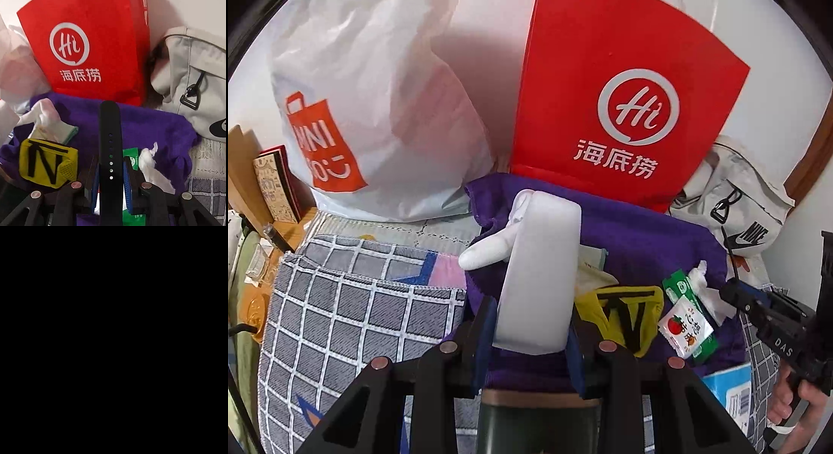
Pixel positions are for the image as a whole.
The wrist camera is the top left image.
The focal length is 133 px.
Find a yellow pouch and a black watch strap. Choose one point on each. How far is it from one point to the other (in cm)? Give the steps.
Yellow pouch: at (48, 162), depth ≈ 18.9 cm
Black watch strap: at (109, 152), depth ≈ 10.9 cm
Difference in the image plane ≈ 10.5 cm
Depth difference = 18.9 - 10.9 = 8.0 cm
Distance = sqrt(difference in the image plane^2 + depth difference^2) = sqrt(10.5^2 + 8.0^2) = 13.2 cm
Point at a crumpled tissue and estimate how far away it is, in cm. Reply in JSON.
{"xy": [152, 169], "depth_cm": 17.1}
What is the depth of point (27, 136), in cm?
26.1
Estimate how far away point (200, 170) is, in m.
0.18
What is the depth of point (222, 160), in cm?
17.4
